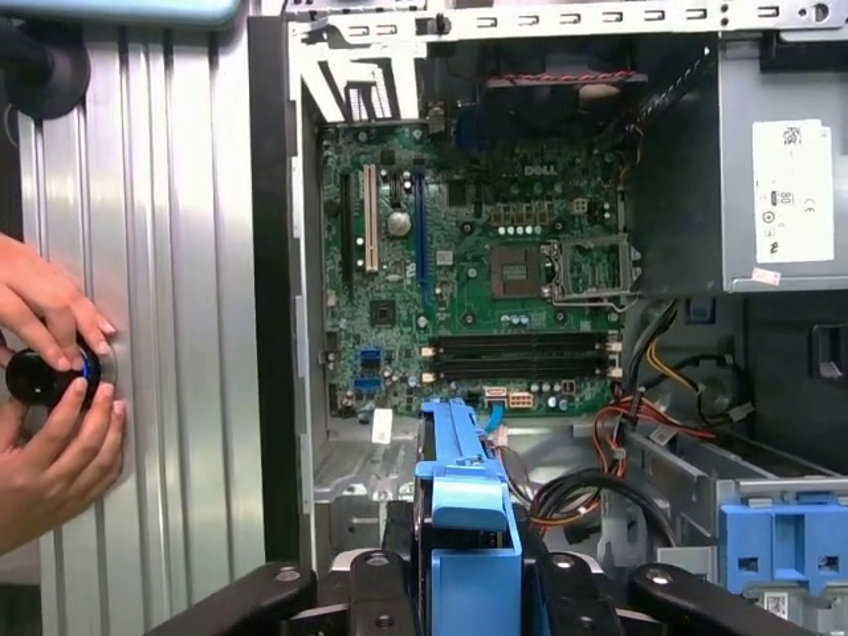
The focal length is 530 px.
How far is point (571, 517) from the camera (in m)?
0.391
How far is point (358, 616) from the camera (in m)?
0.090
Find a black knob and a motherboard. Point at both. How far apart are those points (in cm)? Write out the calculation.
Black knob: pixel (33, 383), depth ≈ 41.4 cm
Motherboard: pixel (478, 265), depth ≈ 43.7 cm
Gap in the image plane ≈ 37.0 cm
Depth gap = 43.7 - 41.4 = 2.3 cm
Total distance = √(gap in the image plane² + depth gap²) = √(37.0² + 2.3²) = 37.1 cm
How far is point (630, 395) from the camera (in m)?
0.424
